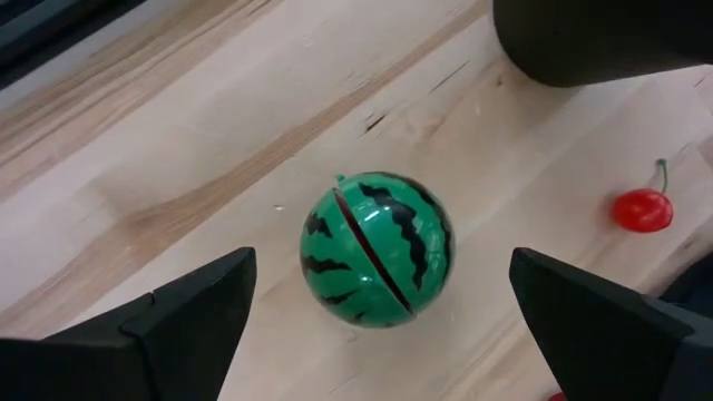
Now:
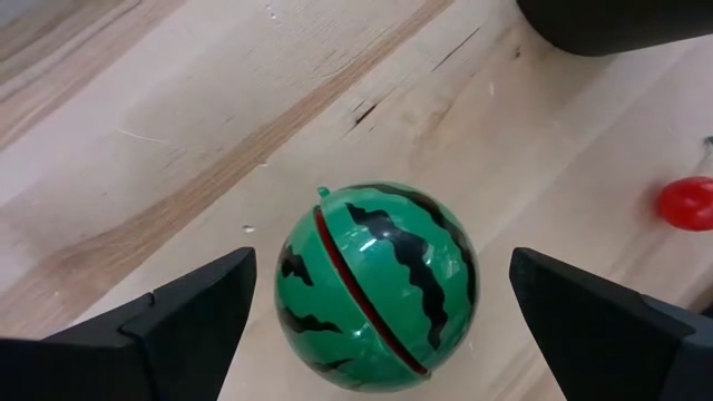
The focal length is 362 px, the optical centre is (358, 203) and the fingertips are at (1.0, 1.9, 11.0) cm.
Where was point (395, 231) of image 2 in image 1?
[393, 203]
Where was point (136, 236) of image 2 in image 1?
[192, 207]
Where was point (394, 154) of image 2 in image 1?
[397, 155]
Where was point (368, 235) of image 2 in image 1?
[374, 205]
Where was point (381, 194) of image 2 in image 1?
[385, 178]
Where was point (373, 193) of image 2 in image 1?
[379, 177]
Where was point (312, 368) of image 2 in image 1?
[327, 302]
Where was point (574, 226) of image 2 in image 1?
[543, 224]
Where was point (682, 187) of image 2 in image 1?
[630, 197]
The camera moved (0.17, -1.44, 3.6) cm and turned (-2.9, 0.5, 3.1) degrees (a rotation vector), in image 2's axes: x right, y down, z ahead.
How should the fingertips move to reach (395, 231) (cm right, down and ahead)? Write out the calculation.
Match in image 1: (393, 203)
Lens distortion: small
With the camera's turn undone = (393, 203) rotated by (2.9, -0.5, -3.1) degrees = (389, 183)
Disparity in y = 183 - 231 = -48 px
Pixels from centre = 183 - 203 = -20 px
Depth = (focal length * move down - pixels from centre * move ahead) / disparity = (362 * (-1.44) - (-20) * 3.6) / (-48) = (-521.28 - (-72)) / (-48) = -449.28 / (-48) = 9.4 cm
Right of the camera = (x - centre x) * depth / focal length = (395 - 358) * 9.4 / 362 = 1.0 cm
Down from the camera = (y - centre y) * depth / focal length = (231 - 203) * 9.4 / 362 = 0.7 cm
Offset = (right, down, depth) - fingertips = (1.0, 0.7, 9.4) - (1.0, 1.9, 11.0) = (0.0, -1.2, -1.6) cm
Would closing now pinch that exact spot? maybe
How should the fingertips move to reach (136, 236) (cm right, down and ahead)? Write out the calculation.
Match in image 1: (192, 207)
Lens distortion: small
With the camera's turn undone = (192, 207) rotated by (2.9, -0.5, -3.1) degrees = (188, 198)
Disparity in x = 188 - 136 = 52 px
Pixels from centre = 188 - 358 = -170 px
Depth = (focal length * move right - pixels from centre * move ahead) / disparity = (362 * 0.17 - (-170) * 3.6) / 52 = (61.54 - (-612)) / 52 = 673.54 / 52 = 13.0 cm
Right of the camera = (x - centre x) * depth / focal length = (136 - 358) * 13.0 / 362 = -8.0 cm
Down from the camera = (y - centre y) * depth / focal length = (236 - 203) * 13.0 / 362 = 1.2 cm
Offset = (right, down, depth) - fingertips = (-8.0, 1.2, 13.0) - (1.0, 1.9, 11.0) = (-9.0, -0.7, 2.0) cm
Would closing now pinch that exact spot? no
